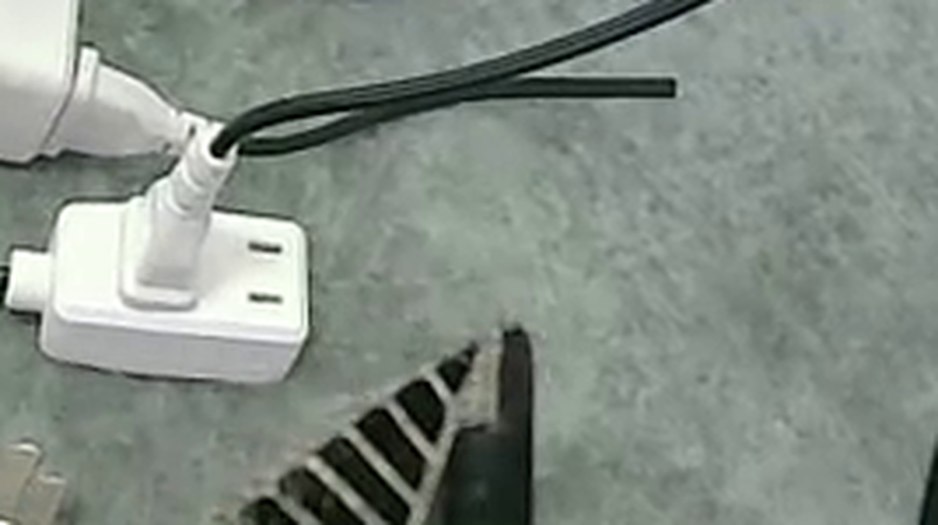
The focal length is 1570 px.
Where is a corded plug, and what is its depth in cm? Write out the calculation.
Location: (166, 285)
Edges: (50, 246), (304, 264)
Size in the image = sqrt((304 - 50)^2 + (264 - 246)^2) = 255 px
Physical size ≈ 4.8 cm
Distance = focal length * physical size / size in the image = 1570 * 4.8 / 255 = 29.6 cm
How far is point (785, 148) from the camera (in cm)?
44.8
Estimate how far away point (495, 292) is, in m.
0.368
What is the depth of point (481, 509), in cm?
11.5
